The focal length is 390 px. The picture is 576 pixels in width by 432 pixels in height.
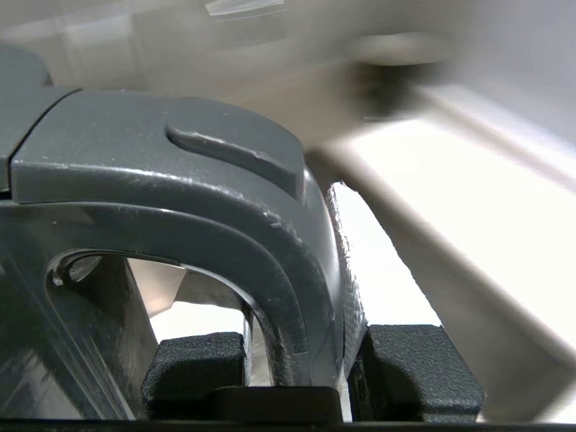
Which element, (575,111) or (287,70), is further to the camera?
(287,70)

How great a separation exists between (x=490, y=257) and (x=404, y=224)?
0.310 feet

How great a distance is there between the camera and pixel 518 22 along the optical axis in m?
0.437

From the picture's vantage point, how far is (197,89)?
0.505 m

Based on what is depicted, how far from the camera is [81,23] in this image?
373mm

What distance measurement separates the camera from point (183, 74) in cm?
47.9

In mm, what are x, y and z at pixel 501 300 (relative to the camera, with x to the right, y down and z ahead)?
(211, 85, 404)

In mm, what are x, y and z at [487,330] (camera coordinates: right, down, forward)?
(191, 110, 390)

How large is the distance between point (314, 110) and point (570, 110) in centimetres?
30.7

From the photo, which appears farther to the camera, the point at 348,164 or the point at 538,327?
the point at 348,164

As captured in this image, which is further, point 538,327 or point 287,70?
point 287,70

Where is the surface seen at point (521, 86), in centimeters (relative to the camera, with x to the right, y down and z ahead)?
(26.0, -14.5, 46.1)

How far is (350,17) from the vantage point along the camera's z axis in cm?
59.8

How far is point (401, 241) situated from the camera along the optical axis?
0.454 metres

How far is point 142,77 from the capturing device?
1.465 ft

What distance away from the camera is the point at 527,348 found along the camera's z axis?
0.379 meters

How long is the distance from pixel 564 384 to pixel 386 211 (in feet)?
0.762

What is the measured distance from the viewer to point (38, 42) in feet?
1.173

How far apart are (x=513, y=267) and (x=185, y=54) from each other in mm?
442

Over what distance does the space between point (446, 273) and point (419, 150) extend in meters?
0.208

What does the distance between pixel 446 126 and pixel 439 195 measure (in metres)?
0.108
